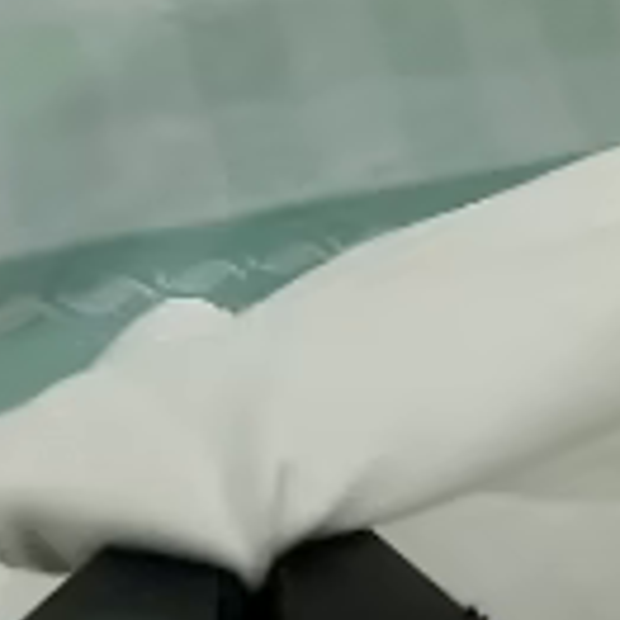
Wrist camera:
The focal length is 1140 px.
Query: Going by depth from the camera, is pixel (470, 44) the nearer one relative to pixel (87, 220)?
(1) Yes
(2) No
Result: 2
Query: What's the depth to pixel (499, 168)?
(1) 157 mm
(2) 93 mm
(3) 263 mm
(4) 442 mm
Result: 4
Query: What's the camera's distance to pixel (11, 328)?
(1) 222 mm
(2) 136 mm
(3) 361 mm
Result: 3
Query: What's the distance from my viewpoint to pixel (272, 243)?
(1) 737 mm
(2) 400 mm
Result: 2
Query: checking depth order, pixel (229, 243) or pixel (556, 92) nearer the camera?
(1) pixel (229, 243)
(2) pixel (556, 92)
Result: 1
